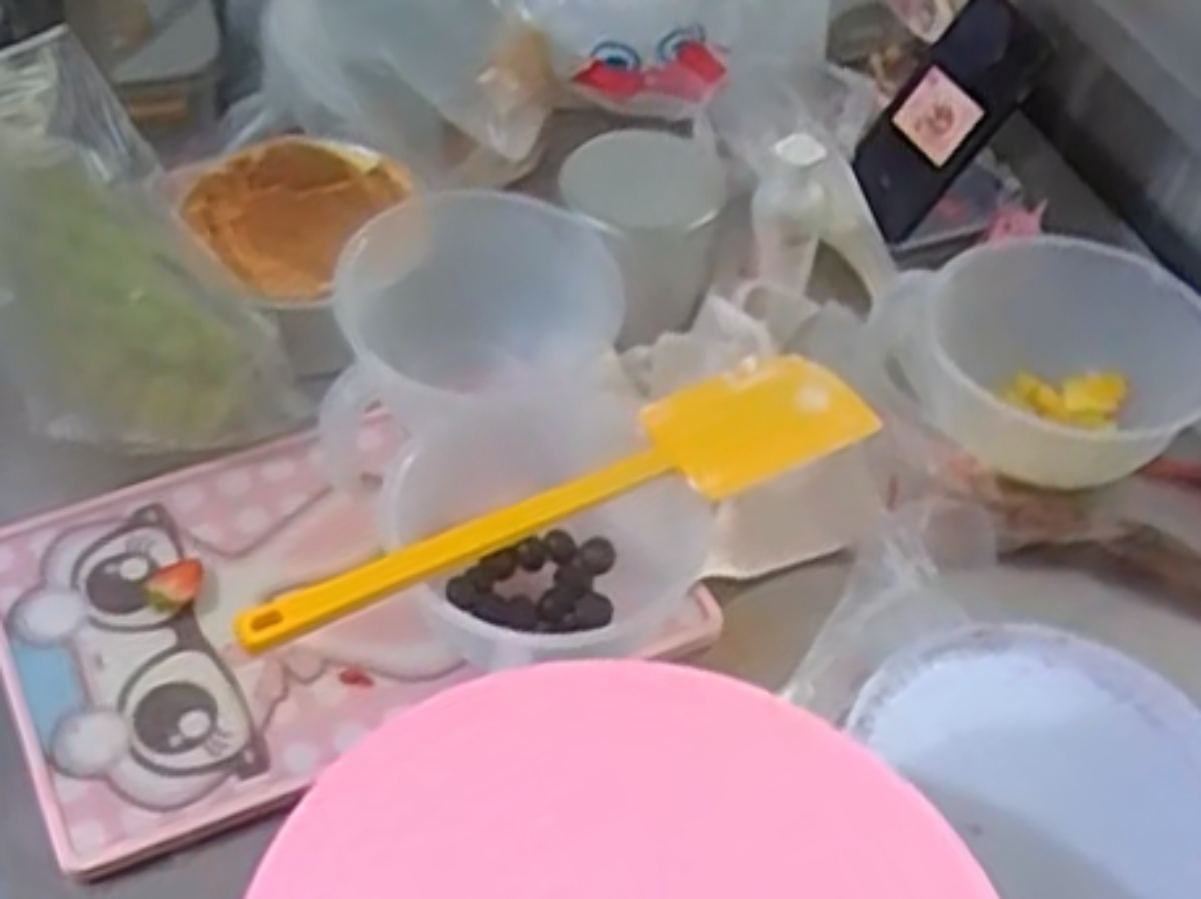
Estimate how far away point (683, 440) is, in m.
0.700
